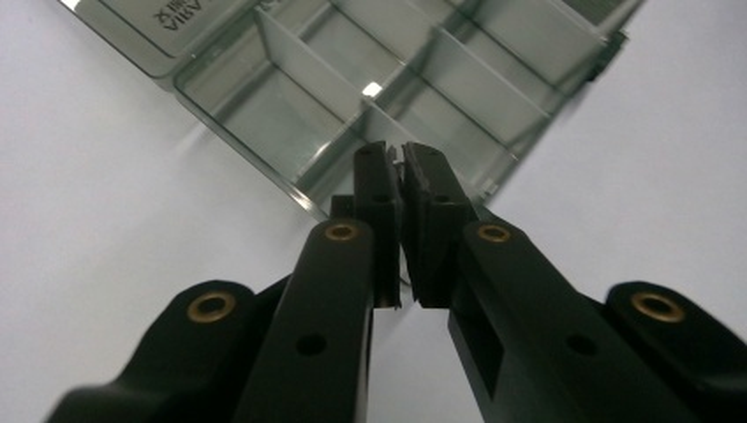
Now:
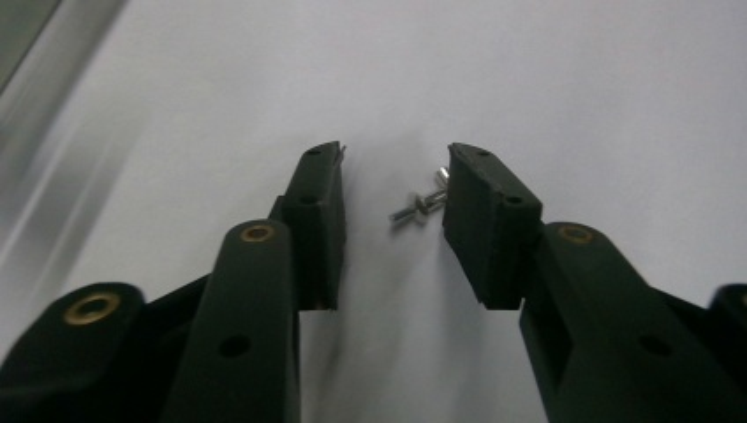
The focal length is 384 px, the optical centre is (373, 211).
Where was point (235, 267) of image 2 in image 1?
on the gripper
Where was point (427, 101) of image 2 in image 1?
[670, 258]
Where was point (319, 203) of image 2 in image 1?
on the gripper
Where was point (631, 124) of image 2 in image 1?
out of view
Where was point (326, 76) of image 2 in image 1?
[620, 229]
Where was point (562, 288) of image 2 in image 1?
on the gripper
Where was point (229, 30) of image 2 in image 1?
[576, 190]
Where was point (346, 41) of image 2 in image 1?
[633, 212]
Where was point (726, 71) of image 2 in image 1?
out of view
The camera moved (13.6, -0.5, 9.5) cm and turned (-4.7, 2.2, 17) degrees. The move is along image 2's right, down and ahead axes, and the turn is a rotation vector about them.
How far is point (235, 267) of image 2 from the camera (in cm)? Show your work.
In image 1: it moves with the camera, so can't triangulate
Depth by eye ≈ 6.5 cm
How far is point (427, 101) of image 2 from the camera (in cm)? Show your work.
In image 1: (670, 258)
Lens distortion: small
With the camera's turn undone = (670, 258) rotated by (4.7, -2.2, -17) degrees = (644, 142)
Shift in x = 644 − 427 = 217 px
Pixels from centre = 644 − 373 = 271 px
Depth = (focal length × move right − pixels from centre × move ahead) ÷ shift = (384 × 13.6 − 271 × 9.5) ÷ 217 = (5222.4 − 2574.5) ÷ 217 = 2647.9 ÷ 217 = 12.2 cm
